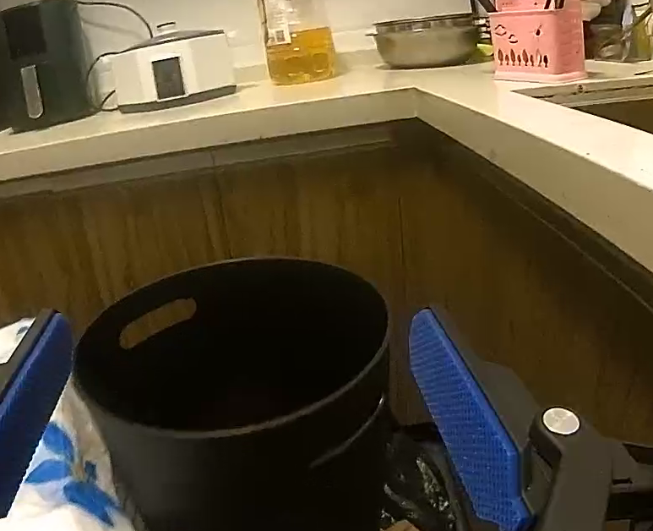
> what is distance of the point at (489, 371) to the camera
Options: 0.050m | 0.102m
0.102m
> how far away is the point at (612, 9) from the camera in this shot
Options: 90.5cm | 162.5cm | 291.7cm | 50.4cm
90.5cm
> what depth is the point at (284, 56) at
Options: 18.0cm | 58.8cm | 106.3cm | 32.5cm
106.3cm
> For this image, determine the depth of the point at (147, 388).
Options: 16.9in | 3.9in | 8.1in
16.9in
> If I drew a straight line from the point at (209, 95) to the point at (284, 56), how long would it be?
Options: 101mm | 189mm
189mm
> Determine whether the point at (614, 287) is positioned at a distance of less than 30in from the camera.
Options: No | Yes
Yes
